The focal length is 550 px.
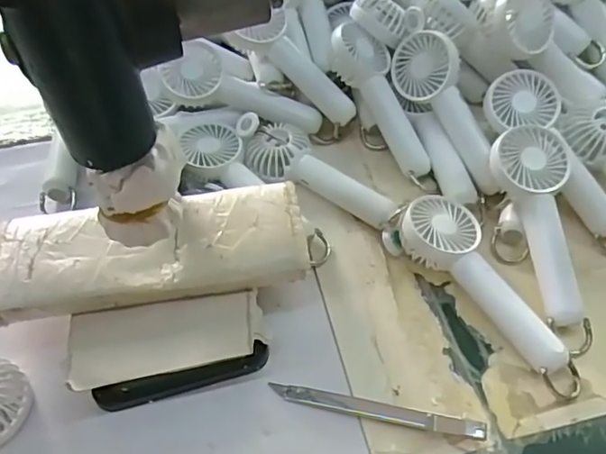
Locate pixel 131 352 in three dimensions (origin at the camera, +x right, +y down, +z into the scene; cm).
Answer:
(-11.1, 8.1, 35.7)

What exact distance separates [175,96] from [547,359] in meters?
0.357

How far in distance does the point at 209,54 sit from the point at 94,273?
0.756ft

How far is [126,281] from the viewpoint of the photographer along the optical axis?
36.6 cm

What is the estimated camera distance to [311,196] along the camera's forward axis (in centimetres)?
46.3

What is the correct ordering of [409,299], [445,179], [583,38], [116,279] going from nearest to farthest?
[116,279] < [409,299] < [445,179] < [583,38]

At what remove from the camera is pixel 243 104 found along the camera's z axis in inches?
19.47

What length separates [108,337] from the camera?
363mm

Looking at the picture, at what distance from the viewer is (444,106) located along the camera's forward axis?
462 millimetres

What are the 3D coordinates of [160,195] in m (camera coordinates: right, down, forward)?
(-0.076, -0.017, 0.294)

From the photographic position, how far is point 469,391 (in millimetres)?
365

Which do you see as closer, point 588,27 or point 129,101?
point 129,101

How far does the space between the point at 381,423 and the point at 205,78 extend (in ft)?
1.042

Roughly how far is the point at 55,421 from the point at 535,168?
0.377 meters

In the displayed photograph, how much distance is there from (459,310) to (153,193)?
23.6 cm

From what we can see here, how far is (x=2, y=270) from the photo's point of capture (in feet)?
1.197

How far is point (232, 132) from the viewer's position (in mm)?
481

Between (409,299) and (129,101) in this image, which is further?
(409,299)

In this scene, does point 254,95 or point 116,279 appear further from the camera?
point 254,95

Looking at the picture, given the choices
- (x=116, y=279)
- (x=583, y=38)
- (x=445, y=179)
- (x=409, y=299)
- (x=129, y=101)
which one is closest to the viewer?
(x=129, y=101)

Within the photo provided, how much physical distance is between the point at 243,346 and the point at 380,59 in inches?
11.34

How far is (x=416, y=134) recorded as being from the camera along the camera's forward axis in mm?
476

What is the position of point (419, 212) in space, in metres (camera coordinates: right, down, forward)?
(0.087, -0.011, 0.412)
